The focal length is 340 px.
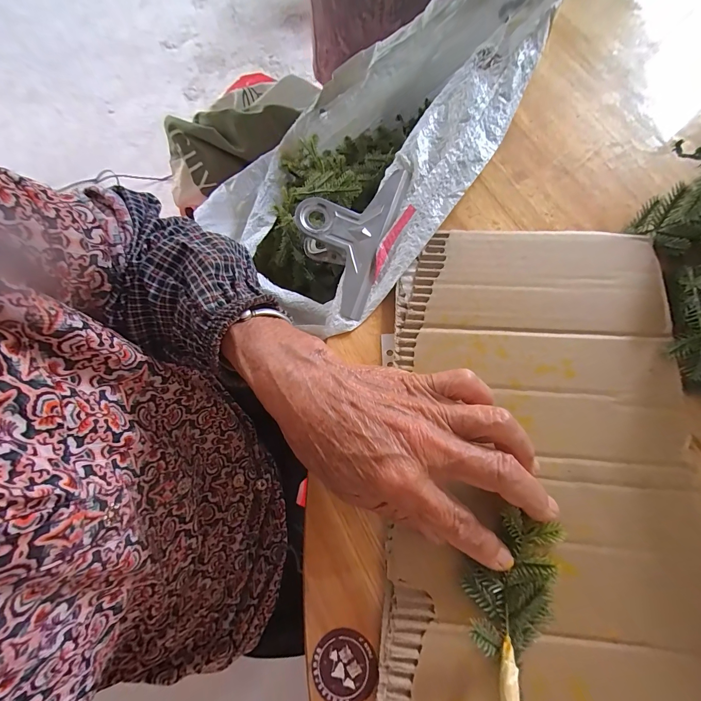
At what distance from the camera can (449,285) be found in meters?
0.23

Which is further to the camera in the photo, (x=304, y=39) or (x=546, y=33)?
(x=304, y=39)

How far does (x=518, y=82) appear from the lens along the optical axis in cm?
26.8

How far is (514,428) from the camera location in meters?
0.17

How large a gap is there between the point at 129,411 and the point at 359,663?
0.21 m

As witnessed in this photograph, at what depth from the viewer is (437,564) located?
0.18 meters

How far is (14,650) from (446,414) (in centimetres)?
22.7

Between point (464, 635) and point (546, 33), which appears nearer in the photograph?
point (464, 635)

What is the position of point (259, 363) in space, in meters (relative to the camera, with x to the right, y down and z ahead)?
(-0.052, 0.007, 0.192)

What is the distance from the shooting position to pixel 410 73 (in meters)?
0.38

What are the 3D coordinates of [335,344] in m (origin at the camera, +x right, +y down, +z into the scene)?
(-0.010, -0.004, 0.232)

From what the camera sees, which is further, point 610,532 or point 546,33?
point 546,33

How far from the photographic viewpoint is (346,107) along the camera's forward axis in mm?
429

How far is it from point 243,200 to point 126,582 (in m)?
0.42

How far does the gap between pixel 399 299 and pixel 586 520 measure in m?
0.17

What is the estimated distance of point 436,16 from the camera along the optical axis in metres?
0.34

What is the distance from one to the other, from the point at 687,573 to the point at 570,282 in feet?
0.56

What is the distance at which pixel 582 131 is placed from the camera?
0.889ft

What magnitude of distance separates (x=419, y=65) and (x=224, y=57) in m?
1.34

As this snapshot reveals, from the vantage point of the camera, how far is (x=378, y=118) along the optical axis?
0.43 m

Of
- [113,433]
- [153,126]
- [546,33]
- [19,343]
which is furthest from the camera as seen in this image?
[153,126]

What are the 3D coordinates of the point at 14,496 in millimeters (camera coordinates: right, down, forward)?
(-143, 62, 144)

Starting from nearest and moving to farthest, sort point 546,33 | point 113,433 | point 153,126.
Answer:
point 113,433, point 546,33, point 153,126
